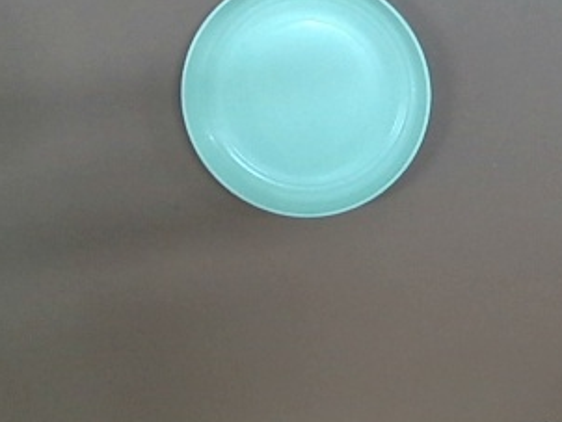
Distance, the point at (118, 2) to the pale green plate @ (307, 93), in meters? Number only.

0.167

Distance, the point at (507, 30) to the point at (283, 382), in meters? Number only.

0.374

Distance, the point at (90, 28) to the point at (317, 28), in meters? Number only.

0.182

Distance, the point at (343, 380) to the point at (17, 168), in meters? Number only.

0.344

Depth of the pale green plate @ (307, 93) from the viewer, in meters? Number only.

0.579

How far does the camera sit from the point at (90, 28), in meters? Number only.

0.586

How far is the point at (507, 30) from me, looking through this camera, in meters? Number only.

0.558

